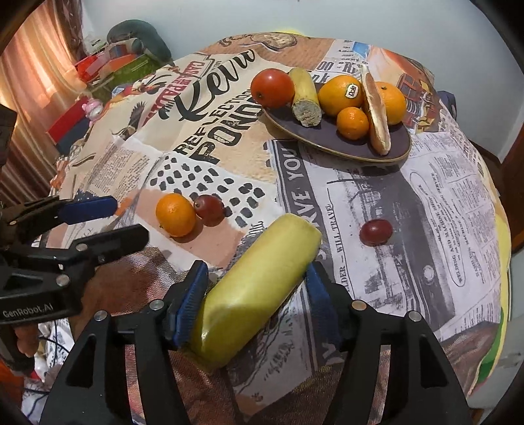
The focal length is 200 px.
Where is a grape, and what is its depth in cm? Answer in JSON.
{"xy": [210, 209], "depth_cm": 14.9}
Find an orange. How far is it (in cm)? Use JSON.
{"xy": [175, 214], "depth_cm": 13.4}
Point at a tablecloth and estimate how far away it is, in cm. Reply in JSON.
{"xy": [426, 212], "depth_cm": 14.4}
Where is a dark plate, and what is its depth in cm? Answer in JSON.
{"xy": [334, 141], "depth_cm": 19.5}
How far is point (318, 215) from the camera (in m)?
0.154
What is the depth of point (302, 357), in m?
0.098
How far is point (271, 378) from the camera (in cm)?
9.1
